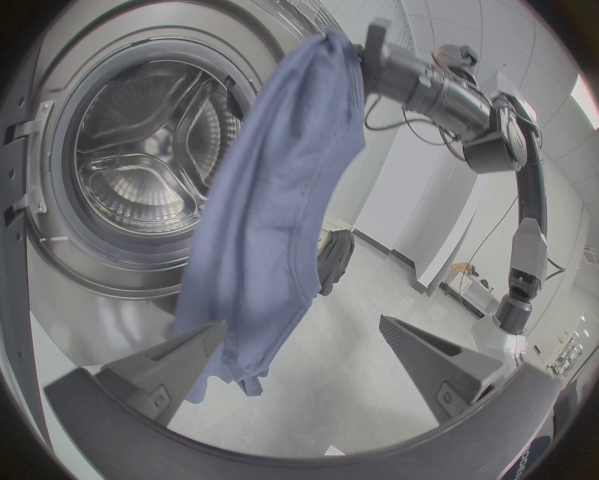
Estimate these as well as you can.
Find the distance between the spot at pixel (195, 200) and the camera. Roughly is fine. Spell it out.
Forty-seven centimetres.
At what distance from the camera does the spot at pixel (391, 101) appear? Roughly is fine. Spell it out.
One hundred thirty centimetres.
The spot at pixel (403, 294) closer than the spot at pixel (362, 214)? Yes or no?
Yes.
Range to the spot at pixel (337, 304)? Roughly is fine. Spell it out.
Eighty-one centimetres.
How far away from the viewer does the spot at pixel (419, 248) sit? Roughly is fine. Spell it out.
Two hundred eleven centimetres.
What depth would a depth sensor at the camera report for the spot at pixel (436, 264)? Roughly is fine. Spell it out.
One hundred twenty-nine centimetres.
